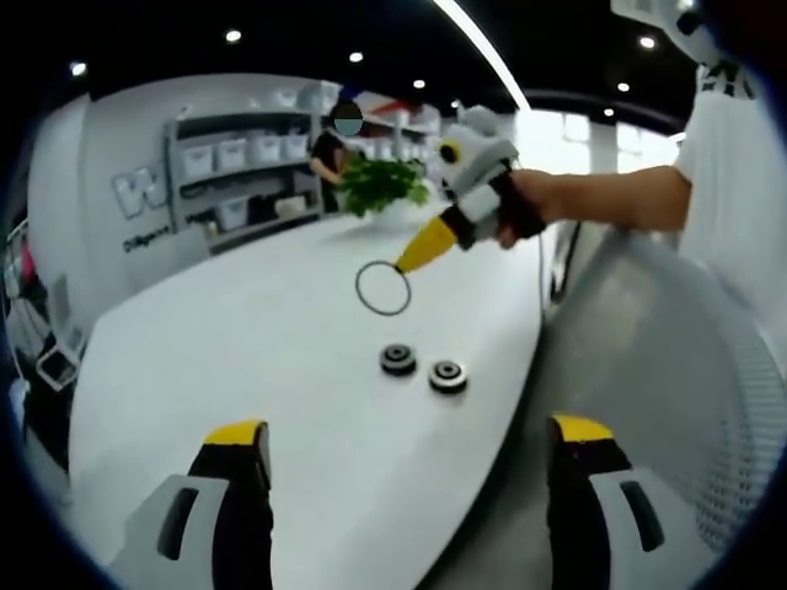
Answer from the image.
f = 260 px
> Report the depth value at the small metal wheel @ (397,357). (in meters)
0.293 meters
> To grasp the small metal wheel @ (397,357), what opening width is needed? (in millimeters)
40 millimeters
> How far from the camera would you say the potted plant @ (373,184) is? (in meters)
0.838 meters
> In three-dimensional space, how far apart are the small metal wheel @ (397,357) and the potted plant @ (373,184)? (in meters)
0.724 meters
